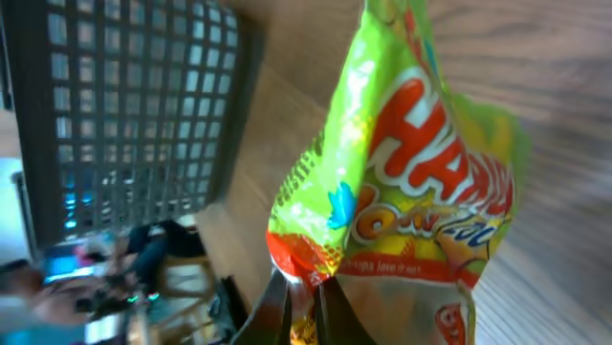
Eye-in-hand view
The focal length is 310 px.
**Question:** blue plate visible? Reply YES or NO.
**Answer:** NO.

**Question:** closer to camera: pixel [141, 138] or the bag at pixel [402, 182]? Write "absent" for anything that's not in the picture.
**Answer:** bag at pixel [402, 182]

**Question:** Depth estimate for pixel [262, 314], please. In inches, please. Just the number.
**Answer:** 2.6

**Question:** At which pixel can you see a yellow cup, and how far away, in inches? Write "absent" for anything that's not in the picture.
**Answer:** absent

